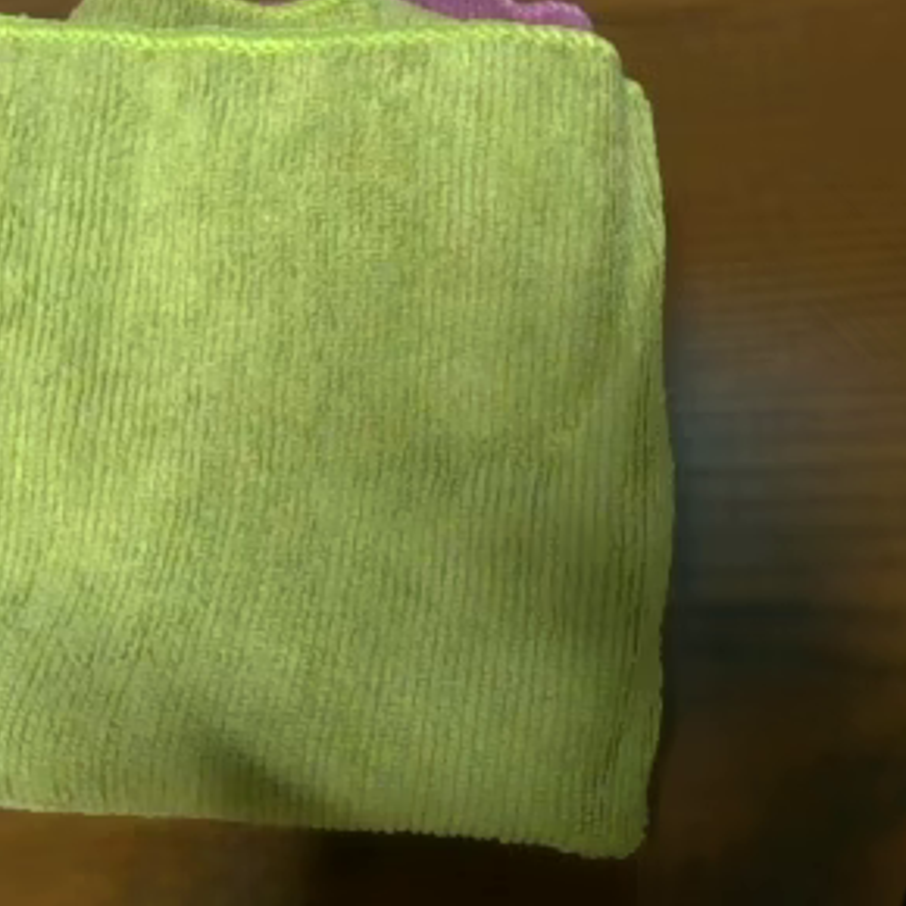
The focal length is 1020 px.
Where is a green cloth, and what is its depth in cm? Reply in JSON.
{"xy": [204, 523], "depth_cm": 15.8}
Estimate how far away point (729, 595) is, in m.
0.188
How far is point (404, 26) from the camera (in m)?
0.169
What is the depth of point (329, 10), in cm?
19.3
